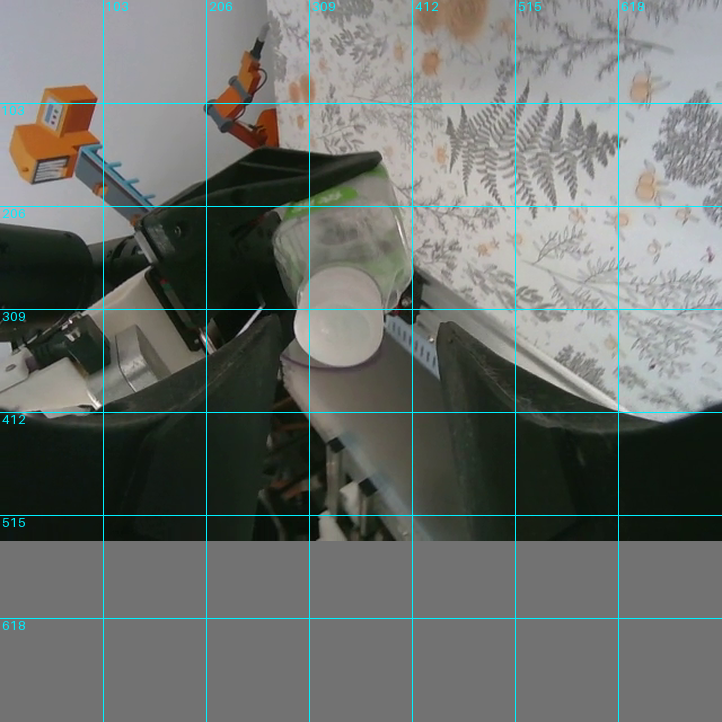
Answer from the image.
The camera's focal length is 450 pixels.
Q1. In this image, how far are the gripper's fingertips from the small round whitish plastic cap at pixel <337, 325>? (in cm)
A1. 1.0 centimetres.

